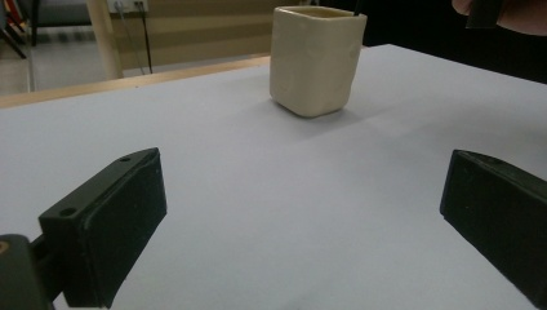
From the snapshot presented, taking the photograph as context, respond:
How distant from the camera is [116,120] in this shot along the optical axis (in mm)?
297

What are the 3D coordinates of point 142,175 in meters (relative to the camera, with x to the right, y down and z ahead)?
(-0.037, 0.006, 0.079)

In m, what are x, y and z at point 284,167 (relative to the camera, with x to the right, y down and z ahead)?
(0.011, 0.011, 0.247)

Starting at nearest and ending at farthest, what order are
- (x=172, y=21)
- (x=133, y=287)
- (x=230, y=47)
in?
1. (x=133, y=287)
2. (x=172, y=21)
3. (x=230, y=47)

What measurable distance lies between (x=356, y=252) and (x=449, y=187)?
0.339 ft

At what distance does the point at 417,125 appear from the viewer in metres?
0.327

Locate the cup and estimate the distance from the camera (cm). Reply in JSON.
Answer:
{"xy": [316, 58], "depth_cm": 28.0}

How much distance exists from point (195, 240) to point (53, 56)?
3.314 meters

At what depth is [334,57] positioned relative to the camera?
286 mm

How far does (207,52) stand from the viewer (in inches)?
63.94

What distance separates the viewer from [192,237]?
0.181m

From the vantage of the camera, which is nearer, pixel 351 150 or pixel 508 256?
pixel 508 256

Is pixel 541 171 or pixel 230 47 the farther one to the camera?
pixel 230 47

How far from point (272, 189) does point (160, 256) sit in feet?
0.308

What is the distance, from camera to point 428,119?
34.4cm

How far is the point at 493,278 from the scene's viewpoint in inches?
6.63

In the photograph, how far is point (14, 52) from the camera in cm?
264.2

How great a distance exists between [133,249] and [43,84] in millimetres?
2658
